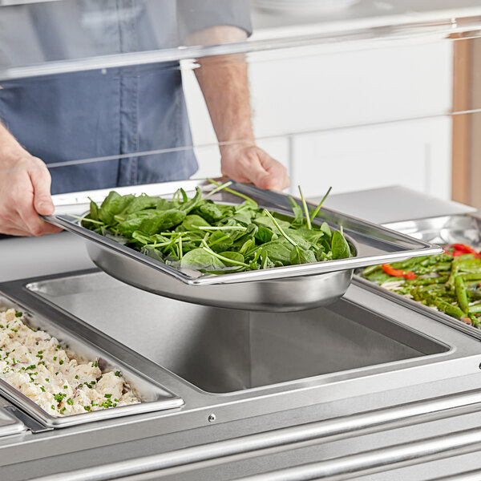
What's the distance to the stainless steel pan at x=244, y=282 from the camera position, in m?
1.861 metres

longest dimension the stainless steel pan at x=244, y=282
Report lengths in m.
0.530 metres

